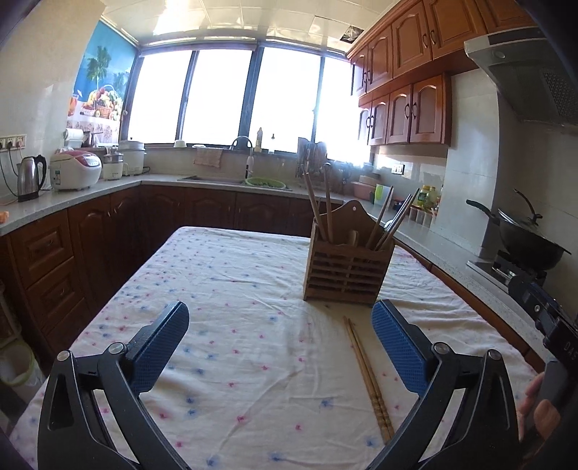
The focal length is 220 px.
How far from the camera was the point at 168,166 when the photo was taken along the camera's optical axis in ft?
5.91

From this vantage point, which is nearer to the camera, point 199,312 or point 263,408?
point 263,408

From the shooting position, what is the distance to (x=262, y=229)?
148.6 cm

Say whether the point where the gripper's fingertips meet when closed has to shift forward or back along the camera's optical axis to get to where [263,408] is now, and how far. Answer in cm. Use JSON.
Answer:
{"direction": "forward", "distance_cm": 4.9}

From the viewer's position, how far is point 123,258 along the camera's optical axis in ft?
3.92

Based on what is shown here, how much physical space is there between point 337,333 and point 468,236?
2.777 feet

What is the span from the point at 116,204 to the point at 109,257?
32.0 centimetres

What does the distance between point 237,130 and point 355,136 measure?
3.695 ft

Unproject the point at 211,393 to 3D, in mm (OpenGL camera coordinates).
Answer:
(-70, -165, -186)

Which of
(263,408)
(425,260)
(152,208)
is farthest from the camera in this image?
(152,208)

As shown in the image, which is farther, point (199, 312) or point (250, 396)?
point (199, 312)

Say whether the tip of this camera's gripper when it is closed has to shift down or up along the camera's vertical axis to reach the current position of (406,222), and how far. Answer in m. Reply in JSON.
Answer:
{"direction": "up", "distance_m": 0.118}

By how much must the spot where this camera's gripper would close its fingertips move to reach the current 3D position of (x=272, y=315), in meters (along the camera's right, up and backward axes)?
(-0.009, -0.089, -0.207)

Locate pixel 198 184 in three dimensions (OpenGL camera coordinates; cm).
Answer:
(-51.3, 34.3, -135.5)

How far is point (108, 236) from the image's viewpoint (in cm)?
100.7

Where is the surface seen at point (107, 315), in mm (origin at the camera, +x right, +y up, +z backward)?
(-257, -117, -248)

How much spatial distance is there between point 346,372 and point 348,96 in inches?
87.25

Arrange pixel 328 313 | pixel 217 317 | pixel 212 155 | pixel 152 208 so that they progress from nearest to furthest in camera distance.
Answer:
1. pixel 217 317
2. pixel 328 313
3. pixel 152 208
4. pixel 212 155

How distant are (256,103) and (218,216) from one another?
1.23 metres

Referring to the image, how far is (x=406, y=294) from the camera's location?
43.8cm

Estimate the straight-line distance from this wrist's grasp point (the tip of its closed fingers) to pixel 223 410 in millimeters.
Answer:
154

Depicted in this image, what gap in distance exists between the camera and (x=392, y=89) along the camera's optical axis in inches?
45.93

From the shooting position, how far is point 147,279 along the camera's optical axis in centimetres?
36.3

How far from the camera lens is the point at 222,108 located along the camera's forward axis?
1852 mm

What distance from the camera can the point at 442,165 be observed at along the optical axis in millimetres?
1097

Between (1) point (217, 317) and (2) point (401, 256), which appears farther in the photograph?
(2) point (401, 256)

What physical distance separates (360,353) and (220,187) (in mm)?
1302
